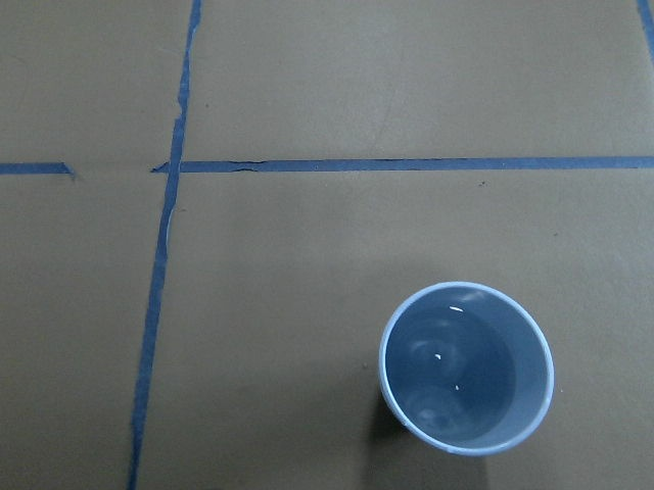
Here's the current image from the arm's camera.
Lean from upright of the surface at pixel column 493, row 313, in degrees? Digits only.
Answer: 6
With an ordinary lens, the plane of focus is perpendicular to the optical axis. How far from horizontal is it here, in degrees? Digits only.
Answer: 20
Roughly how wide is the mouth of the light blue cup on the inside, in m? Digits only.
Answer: 0.073
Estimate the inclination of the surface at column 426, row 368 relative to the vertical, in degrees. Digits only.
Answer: 78
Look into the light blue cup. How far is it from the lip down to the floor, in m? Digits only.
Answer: 0.101
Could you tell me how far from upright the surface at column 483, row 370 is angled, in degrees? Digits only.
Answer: 9
